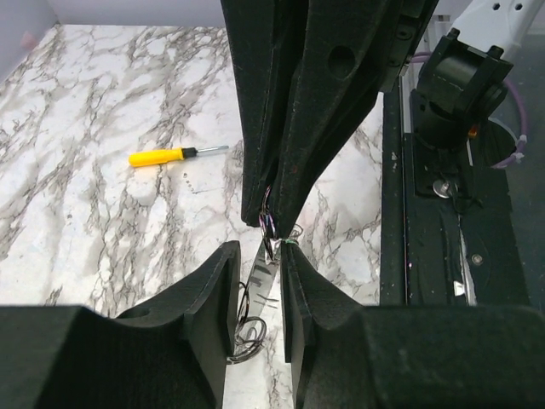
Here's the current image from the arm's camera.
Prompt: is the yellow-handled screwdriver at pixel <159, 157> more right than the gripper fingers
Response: no

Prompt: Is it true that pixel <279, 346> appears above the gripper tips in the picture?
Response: no

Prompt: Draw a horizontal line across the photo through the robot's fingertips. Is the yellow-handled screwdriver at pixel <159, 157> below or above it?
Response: above

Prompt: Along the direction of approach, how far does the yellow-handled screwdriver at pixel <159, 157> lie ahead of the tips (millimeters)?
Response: 285 mm

